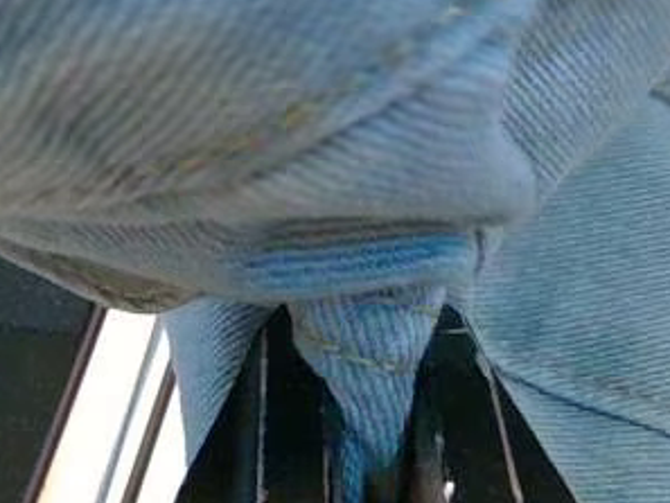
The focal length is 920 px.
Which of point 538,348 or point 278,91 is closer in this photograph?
point 278,91

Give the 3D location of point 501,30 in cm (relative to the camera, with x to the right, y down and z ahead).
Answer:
(1.2, -1.6, 6.5)

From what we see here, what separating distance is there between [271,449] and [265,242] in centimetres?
1.7

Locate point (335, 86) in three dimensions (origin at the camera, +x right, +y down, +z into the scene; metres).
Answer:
(0.000, -0.011, 0.060)

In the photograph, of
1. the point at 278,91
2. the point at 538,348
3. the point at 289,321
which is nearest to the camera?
the point at 278,91

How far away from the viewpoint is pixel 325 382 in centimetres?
8.1

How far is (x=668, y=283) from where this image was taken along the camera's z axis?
0.409ft

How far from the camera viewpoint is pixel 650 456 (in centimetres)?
11.9

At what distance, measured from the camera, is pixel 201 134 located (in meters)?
0.06

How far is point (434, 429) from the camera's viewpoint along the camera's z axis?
0.08 meters

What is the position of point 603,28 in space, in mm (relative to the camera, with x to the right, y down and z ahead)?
(24, -20, 81)

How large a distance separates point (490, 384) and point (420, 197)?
2.1cm

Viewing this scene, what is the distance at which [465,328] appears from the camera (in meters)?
0.09

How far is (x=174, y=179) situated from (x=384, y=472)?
1.34 inches

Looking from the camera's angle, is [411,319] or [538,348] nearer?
[411,319]

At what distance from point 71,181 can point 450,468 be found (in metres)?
0.04

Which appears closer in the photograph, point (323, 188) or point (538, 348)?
point (323, 188)

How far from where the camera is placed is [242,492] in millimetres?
74

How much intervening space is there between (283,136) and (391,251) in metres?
0.02

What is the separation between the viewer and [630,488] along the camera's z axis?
117mm

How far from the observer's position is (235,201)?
66mm

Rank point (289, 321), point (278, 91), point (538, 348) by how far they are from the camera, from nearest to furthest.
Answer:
1. point (278, 91)
2. point (289, 321)
3. point (538, 348)
